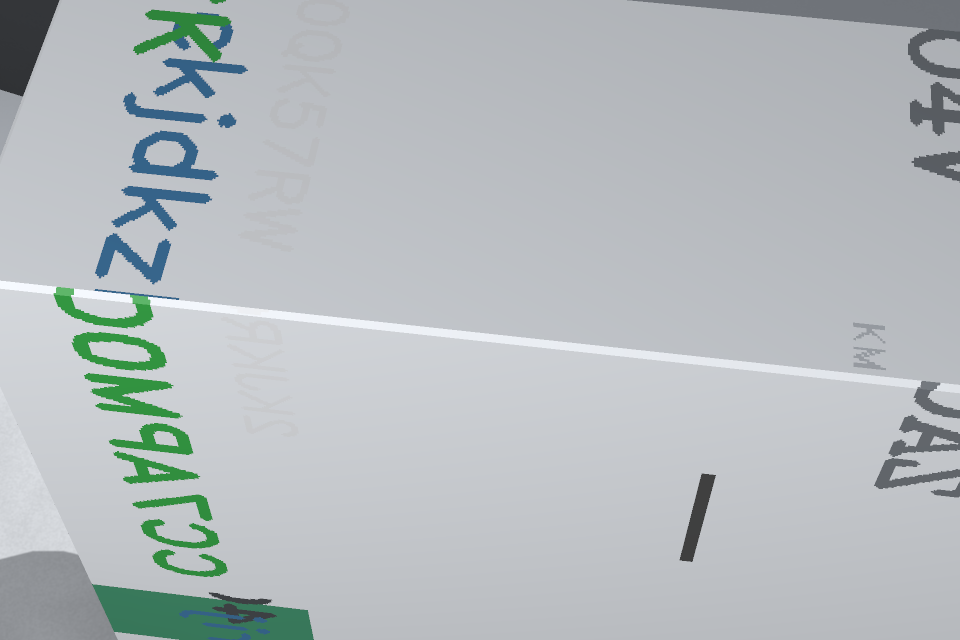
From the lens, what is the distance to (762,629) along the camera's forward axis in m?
0.281

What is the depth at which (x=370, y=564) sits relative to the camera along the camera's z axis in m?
0.279

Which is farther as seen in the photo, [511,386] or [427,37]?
[427,37]

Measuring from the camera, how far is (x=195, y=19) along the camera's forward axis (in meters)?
0.247

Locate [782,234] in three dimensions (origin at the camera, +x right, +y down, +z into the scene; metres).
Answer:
(0.043, -0.012, 0.225)

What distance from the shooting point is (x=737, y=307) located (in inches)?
8.57

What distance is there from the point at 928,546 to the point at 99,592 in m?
0.154

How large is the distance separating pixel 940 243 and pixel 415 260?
7.4 cm

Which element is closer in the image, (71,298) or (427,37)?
(71,298)

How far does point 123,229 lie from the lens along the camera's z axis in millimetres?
225

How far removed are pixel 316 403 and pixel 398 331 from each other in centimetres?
2.5

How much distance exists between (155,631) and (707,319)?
15.3cm

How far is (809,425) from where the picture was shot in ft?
0.731

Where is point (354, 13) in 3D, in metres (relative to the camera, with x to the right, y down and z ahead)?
(-0.020, -0.048, 0.248)

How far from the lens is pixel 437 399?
0.753 ft

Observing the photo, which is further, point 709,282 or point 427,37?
point 427,37

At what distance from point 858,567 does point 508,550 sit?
57 mm

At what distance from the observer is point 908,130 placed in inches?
9.28

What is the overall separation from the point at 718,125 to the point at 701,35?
0.060ft

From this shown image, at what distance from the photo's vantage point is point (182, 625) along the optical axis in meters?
0.314

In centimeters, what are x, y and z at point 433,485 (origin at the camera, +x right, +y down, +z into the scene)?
(-0.7, 2.6, 25.2)
